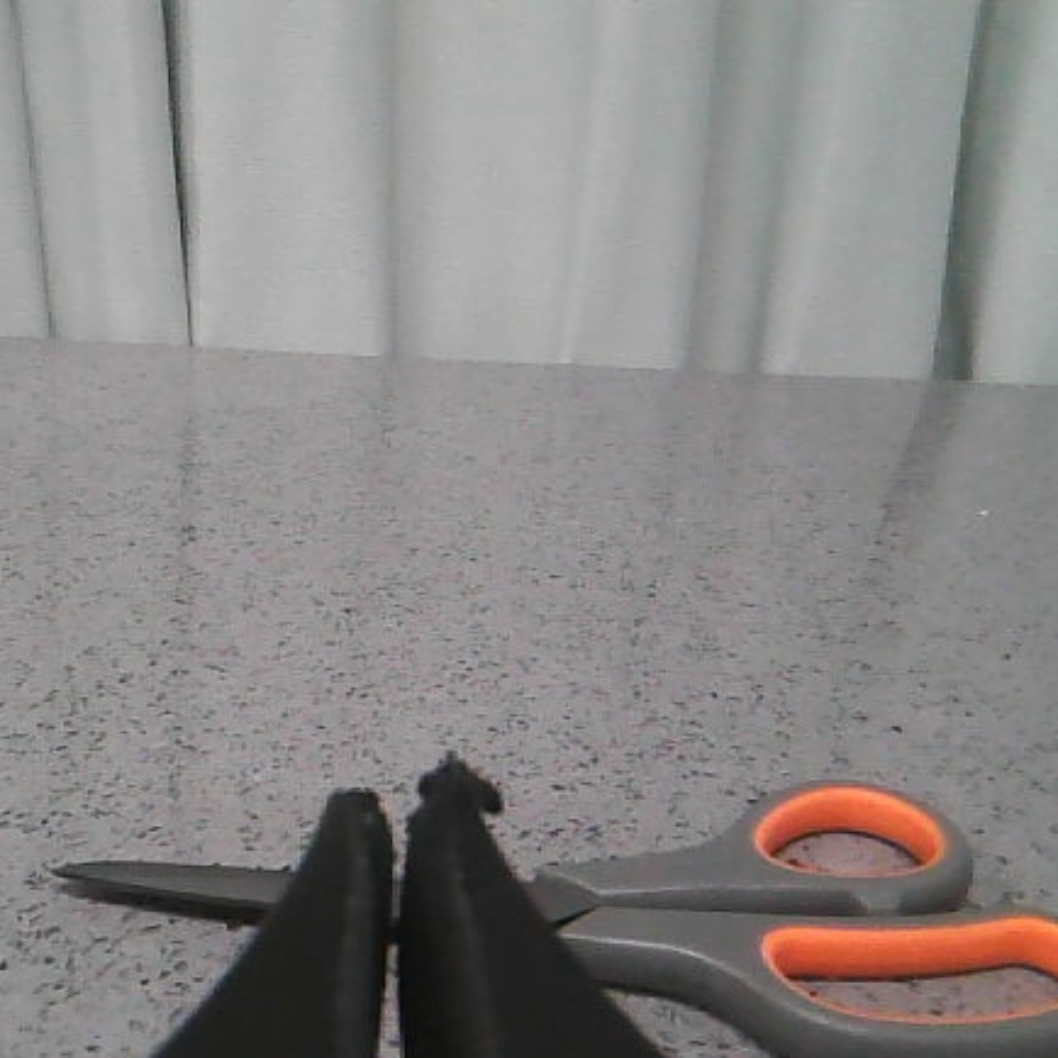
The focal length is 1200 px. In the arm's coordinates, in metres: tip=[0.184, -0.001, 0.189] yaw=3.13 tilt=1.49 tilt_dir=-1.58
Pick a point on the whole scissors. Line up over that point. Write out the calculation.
Whole scissors: pixel (766, 915)
Going straight down, the gripper lands: below the picture
Error right in the picture ≈ 0.076 m
Error up in the picture ≈ 0.089 m
Picture right, in the arm's axes = (cos(yaw), sin(yaw)) = (cos(3.13), sin(3.13)) = (-1.000, 0.012)
Picture up, in the arm's axes = (-sin(yaw), cos(yaw)) = (-0.012, -1.000)
Move = error right × picture right + error up × picture up = 0.076 × (-1.000, 0.012) + 0.089 × (-0.012, -1.000) = (-0.077, -0.088) m
Target = tip + move = (0.184, -0.001) + (-0.077, -0.088) = (0.107, -0.089) m
Length of the move = √((-0.077)² + (-0.088)²) = 0.117 m
Already lined up (within 0.02 m)? 0.117 ≥ 0.02, so no
